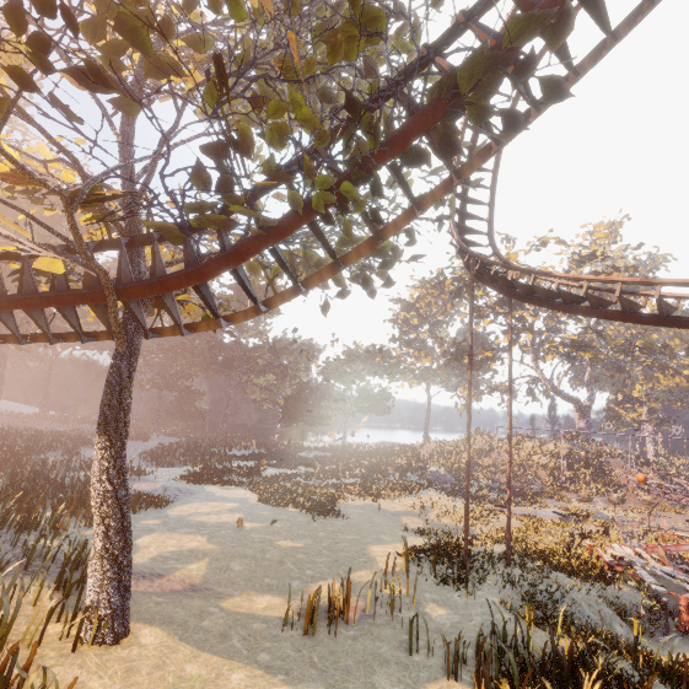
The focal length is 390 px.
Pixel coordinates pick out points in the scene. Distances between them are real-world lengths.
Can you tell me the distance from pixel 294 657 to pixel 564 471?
41.4 metres

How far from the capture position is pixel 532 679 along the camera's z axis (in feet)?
25.3

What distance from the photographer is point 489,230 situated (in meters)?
18.5

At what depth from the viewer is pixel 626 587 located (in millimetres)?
13992

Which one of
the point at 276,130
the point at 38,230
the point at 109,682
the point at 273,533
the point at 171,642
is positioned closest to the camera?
the point at 276,130

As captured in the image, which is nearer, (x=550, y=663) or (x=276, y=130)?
(x=276, y=130)

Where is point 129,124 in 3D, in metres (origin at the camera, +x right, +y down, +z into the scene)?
(-5.09, -5.21, 9.79)

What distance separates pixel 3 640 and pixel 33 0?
30.4 feet

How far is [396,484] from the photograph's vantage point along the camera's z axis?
29098 millimetres

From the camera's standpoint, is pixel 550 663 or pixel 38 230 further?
pixel 38 230

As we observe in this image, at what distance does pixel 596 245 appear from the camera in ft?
183

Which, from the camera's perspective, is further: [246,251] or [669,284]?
[669,284]

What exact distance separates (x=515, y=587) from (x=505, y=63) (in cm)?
1422

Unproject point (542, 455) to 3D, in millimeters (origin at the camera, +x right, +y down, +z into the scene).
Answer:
(22325, 12509, 42896)

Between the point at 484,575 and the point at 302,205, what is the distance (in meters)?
13.2

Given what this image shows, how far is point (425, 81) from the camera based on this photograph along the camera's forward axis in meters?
6.66

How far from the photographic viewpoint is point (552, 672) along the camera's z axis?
7326 millimetres

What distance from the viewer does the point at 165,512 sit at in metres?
19.0

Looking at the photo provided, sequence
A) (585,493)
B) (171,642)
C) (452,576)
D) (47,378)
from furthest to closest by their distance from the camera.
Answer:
(47,378), (585,493), (452,576), (171,642)

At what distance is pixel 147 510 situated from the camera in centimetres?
1926

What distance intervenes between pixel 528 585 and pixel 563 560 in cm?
423

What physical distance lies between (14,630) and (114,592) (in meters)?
1.79

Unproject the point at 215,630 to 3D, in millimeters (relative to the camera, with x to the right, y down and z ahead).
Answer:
(-2969, 6644, 9016)
